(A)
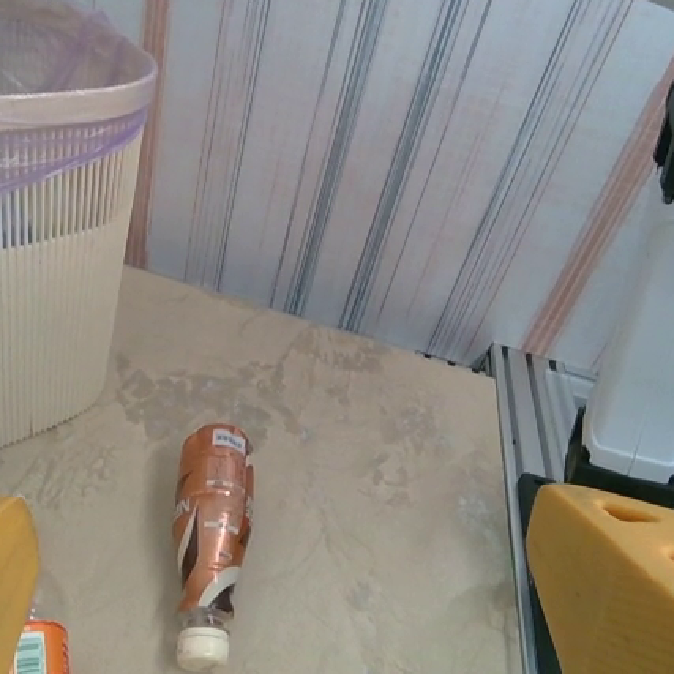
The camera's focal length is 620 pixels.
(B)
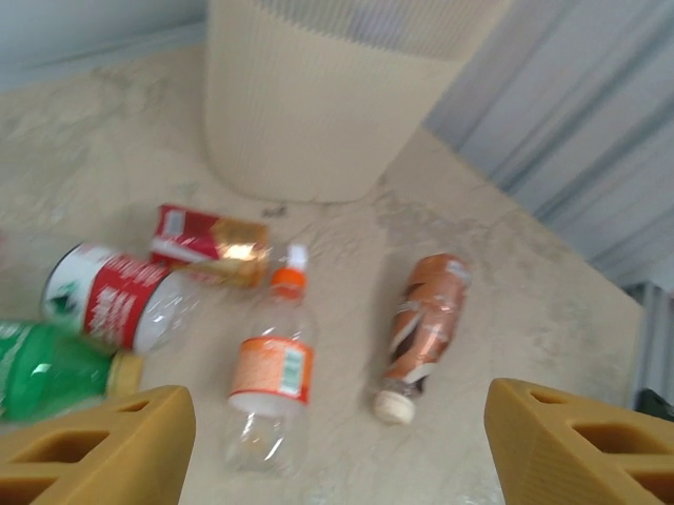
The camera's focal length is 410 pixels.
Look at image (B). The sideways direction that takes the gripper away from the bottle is right.
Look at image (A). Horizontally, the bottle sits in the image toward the left.
